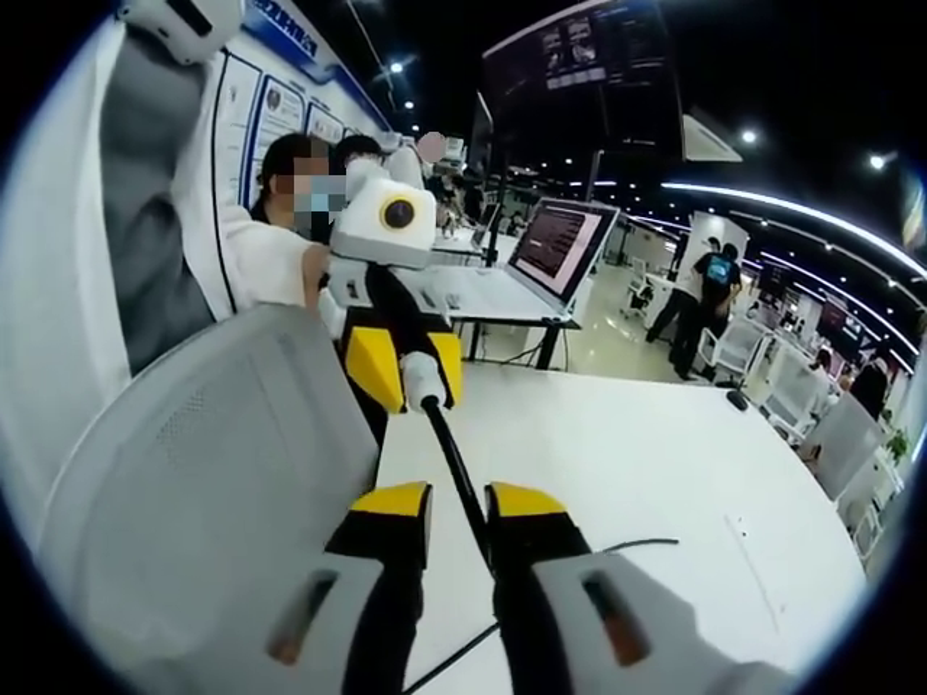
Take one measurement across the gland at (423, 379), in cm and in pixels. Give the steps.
True span ≈ 2.0 cm
Edges: (402, 383), (441, 377)
Span in pixels = √((441 − 402)² + (383 − 377)²) = 39 px
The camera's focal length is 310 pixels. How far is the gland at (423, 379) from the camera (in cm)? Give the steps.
Depth = focal length × true span / span in pixels = 310 × 2.0 / 39 = 15.9 cm
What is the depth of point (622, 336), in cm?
330.1
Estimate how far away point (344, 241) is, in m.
0.199
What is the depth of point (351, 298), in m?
0.178
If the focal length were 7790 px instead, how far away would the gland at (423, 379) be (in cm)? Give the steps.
Depth = focal length × true span / span in pixels = 7790 × 2.0 / 39 = 399.5 cm
